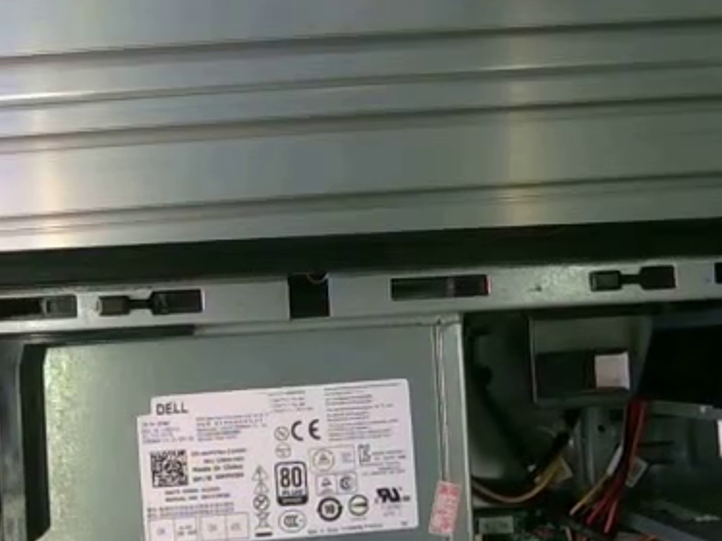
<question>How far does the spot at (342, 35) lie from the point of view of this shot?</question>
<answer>39.2 cm</answer>
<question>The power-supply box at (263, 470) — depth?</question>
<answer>20.8 cm</answer>
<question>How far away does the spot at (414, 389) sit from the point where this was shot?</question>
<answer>21.8 cm</answer>
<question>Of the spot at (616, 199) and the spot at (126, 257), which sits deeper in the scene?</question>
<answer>the spot at (616, 199)</answer>
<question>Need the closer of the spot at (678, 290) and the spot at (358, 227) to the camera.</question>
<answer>the spot at (678, 290)</answer>
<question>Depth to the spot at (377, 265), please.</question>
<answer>21.0 cm</answer>
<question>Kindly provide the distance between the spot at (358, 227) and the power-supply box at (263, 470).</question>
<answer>19.1 cm</answer>
